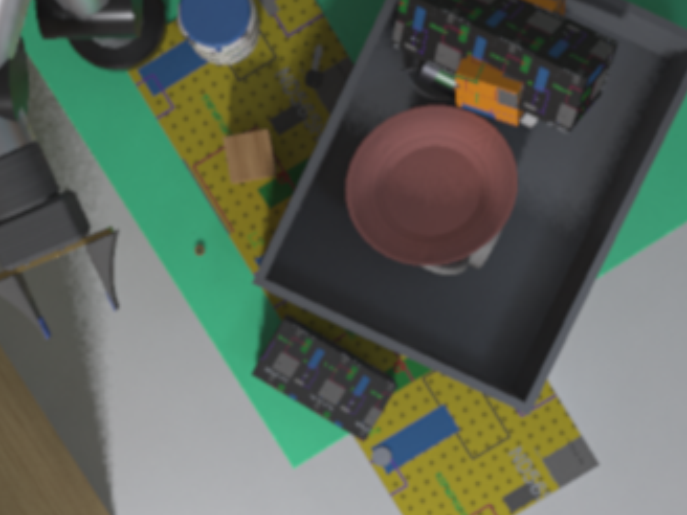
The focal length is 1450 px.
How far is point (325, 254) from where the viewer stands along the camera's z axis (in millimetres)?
1525

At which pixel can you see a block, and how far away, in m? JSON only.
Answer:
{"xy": [250, 155], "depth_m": 1.478}

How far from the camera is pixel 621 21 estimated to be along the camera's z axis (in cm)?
146.0

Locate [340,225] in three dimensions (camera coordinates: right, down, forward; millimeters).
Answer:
(-3, -34, 1524)

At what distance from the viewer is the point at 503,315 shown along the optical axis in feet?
5.016

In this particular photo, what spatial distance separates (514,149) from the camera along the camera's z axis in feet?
5.002

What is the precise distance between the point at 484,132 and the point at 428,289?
0.194 meters

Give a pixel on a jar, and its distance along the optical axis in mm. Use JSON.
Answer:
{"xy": [218, 19], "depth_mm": 1387}

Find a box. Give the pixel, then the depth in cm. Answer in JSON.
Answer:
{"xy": [503, 40], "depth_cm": 133.9}

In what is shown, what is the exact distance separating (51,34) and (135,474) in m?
0.968

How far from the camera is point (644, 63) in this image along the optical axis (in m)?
1.524

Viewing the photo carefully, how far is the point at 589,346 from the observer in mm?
2137

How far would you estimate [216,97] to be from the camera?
1.523 metres

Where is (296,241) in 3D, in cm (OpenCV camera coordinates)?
(-5.0, -1.6, 152.4)

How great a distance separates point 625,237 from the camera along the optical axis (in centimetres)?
153.4
